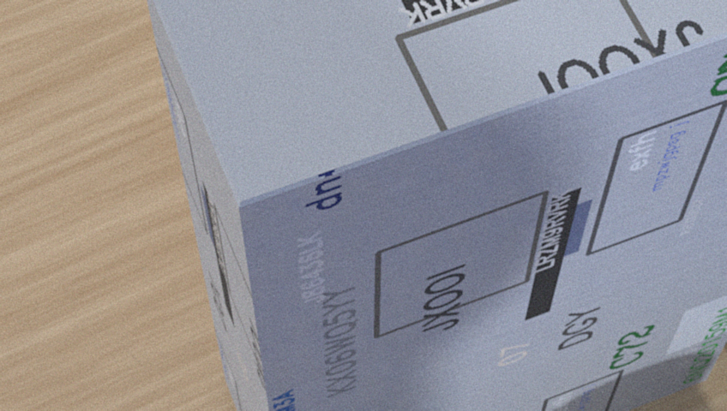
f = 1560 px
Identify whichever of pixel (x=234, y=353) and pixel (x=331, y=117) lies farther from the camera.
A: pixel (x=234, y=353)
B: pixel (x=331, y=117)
A
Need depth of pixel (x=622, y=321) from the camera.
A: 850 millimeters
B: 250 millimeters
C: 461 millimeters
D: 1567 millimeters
C
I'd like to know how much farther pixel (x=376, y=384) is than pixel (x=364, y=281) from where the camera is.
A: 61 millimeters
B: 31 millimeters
A
